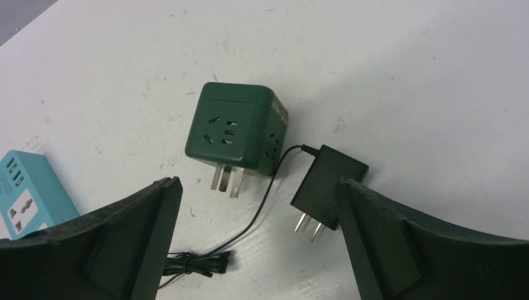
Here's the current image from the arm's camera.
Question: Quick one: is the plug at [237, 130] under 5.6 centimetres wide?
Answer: Nope.

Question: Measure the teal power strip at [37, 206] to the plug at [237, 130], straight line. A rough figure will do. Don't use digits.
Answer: Twenty-three centimetres.

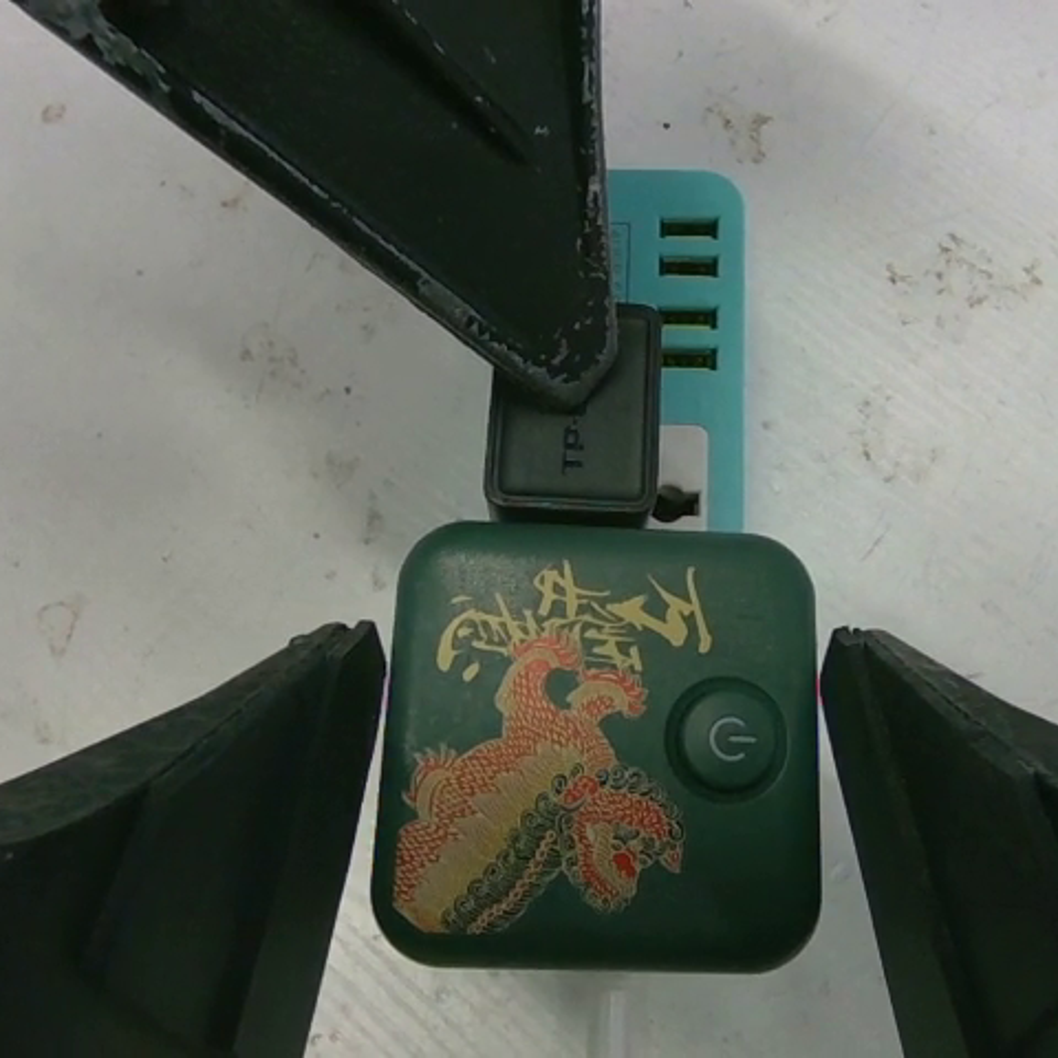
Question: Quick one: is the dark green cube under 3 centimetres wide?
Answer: Nope.

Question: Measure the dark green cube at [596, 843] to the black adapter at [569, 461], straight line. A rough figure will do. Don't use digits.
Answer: Six centimetres.

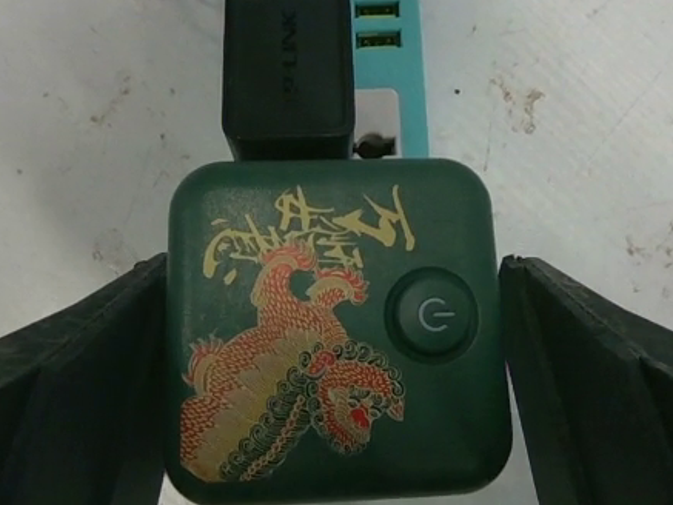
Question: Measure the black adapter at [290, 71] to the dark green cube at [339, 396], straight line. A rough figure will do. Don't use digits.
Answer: Six centimetres.

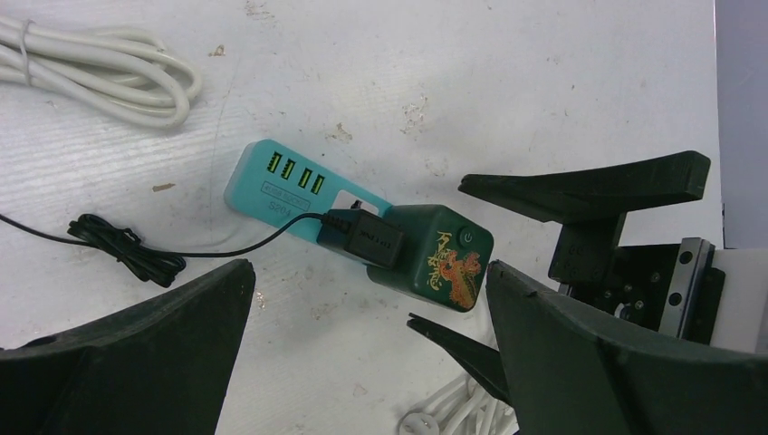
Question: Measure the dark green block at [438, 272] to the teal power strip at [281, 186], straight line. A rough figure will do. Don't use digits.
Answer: Eleven centimetres.

